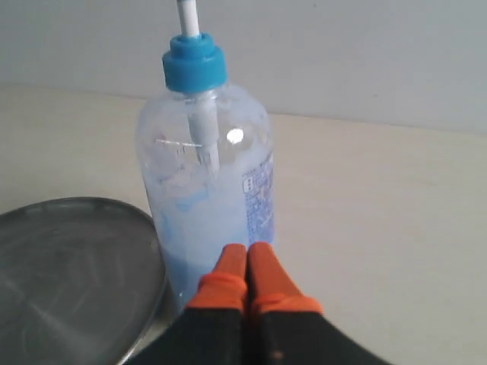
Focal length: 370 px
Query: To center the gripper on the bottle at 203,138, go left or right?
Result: left
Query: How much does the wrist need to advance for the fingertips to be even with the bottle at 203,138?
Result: 3.8 inches
